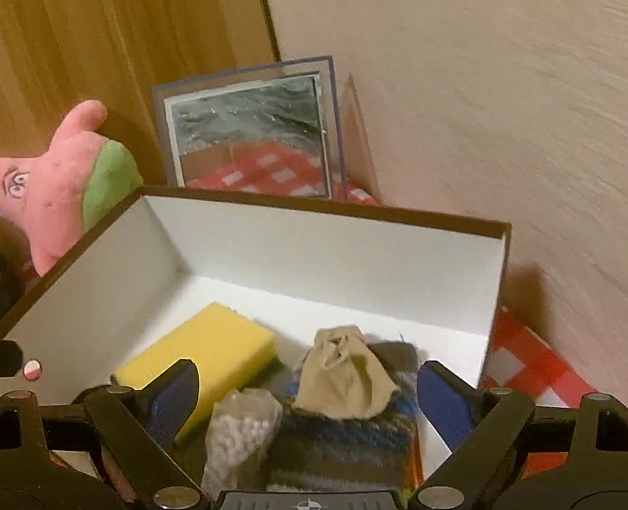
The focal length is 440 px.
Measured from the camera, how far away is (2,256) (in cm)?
48.9

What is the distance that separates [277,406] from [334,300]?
0.154 m

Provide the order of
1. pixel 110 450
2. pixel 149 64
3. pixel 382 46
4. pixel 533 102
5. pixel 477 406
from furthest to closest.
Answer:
pixel 149 64, pixel 382 46, pixel 533 102, pixel 477 406, pixel 110 450

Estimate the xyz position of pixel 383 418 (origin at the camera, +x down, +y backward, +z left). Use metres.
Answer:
(0.106, -0.278, -0.045)

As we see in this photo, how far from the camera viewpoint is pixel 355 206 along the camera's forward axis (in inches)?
12.43

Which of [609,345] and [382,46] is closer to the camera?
[609,345]

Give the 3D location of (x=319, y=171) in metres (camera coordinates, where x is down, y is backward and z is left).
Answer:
(-0.089, -0.474, -0.006)

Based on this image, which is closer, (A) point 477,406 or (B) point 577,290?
(A) point 477,406

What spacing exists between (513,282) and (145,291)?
34.9cm

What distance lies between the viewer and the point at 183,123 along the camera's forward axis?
487mm

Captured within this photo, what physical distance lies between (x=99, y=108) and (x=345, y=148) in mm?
316

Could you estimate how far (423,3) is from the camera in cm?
30.2

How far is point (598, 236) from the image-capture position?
246 millimetres

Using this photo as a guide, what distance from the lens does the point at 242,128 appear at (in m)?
0.477

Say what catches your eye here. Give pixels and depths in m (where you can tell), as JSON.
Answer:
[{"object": "striped cloth", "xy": [346, 440], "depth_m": 0.270}, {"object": "small clear bag", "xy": [243, 428]}, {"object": "beige sock", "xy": [340, 380], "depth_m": 0.279}]

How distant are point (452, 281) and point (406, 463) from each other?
0.133 m

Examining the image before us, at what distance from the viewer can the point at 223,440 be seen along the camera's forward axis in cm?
23.3

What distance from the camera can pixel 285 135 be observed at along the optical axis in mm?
470
